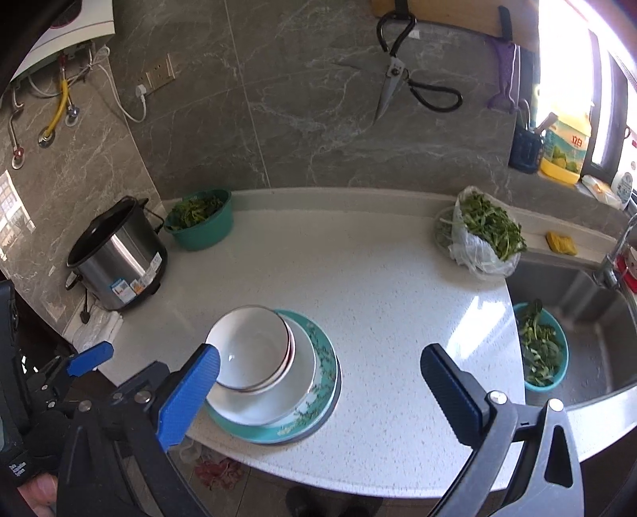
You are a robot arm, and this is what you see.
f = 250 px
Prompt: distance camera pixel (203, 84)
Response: 398 mm

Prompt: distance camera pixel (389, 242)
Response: 510 mm

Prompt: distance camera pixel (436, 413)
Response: 272 mm

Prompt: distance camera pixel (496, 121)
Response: 329 mm

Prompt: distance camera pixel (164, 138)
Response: 530 mm

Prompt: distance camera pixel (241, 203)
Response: 658 mm

